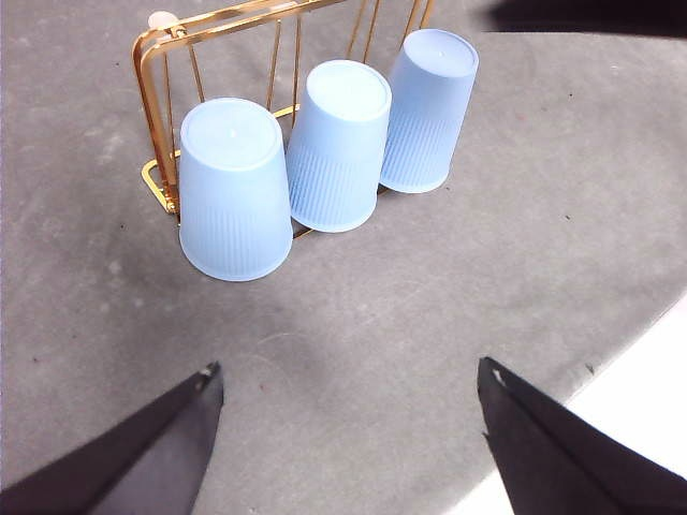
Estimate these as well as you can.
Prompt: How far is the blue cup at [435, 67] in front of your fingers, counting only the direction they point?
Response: 260 mm

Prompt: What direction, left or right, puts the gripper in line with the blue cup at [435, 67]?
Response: right

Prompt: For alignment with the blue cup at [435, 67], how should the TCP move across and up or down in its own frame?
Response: 57 mm to the right / 77 mm up

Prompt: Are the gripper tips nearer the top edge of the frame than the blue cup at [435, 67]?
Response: no

